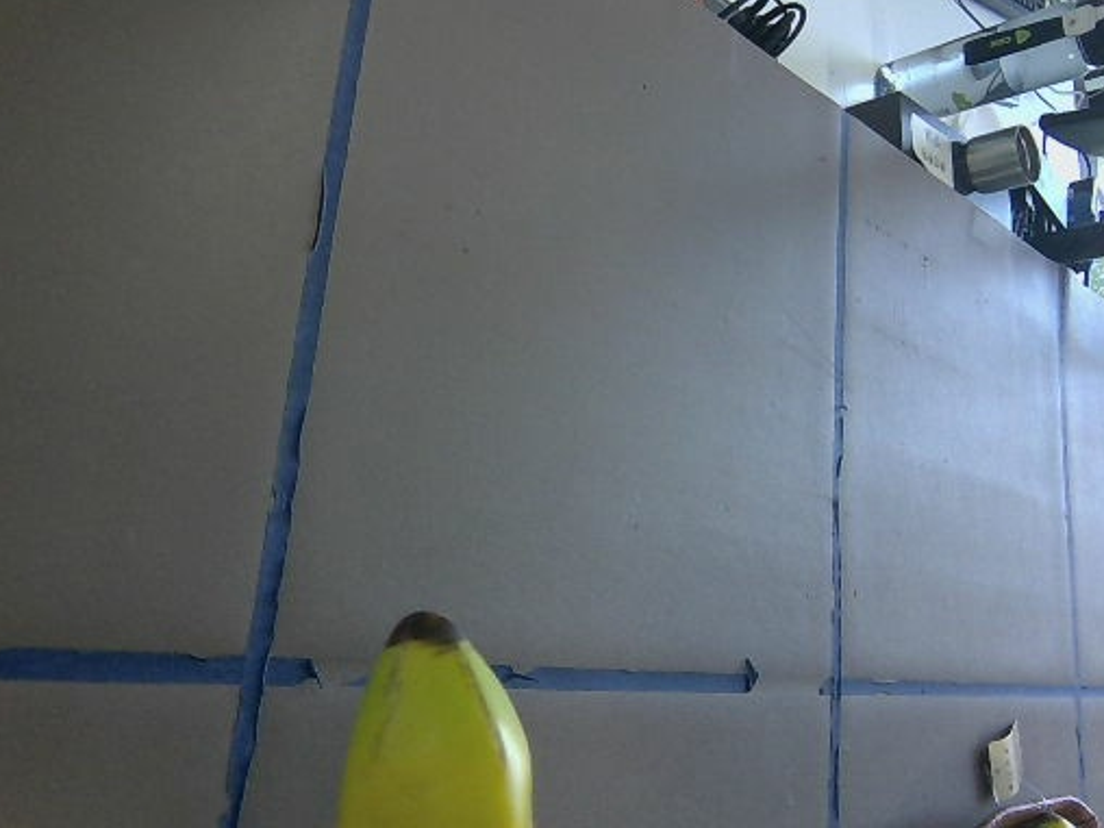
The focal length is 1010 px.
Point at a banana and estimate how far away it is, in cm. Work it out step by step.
Location: (437, 746)
Edges: (357, 719), (518, 719)
Span in pixels = 518 − 357 = 161 px
True span ≈ 3.5 cm
Depth = focal length × true span ÷ span in pixels = 1010 × 3.5 ÷ 161 = 22.0 cm
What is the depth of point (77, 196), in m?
0.346
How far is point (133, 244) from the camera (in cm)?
35.7
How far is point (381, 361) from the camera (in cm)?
42.4
